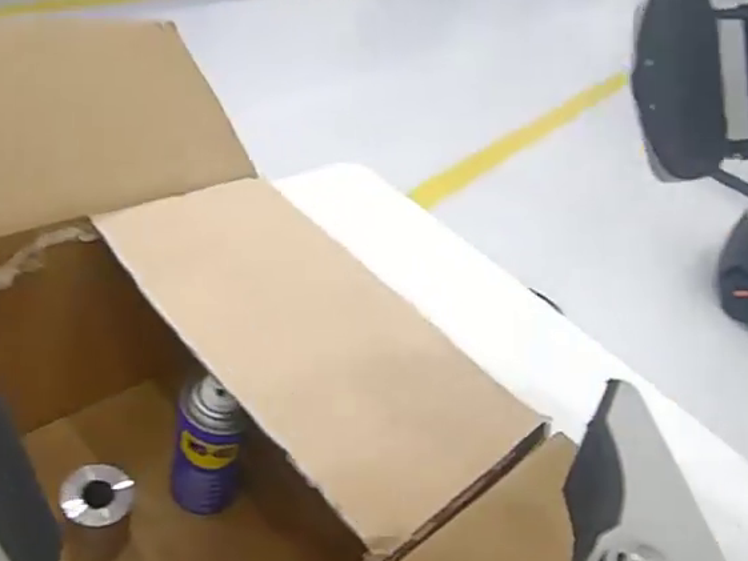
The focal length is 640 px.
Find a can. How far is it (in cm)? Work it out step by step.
Pixel: (208, 417)
Opposite edges: (176, 441), (240, 446)
Apparent size = √((240 − 176)² + (446 − 441)²) = 64 px
True size ≈ 3.6 cm
Distance = focal length × true size ÷ apparent size = 640 × 3.6 ÷ 64 = 36.0 cm
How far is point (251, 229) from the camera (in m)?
0.374
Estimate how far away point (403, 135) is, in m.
2.149
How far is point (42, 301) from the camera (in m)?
0.355
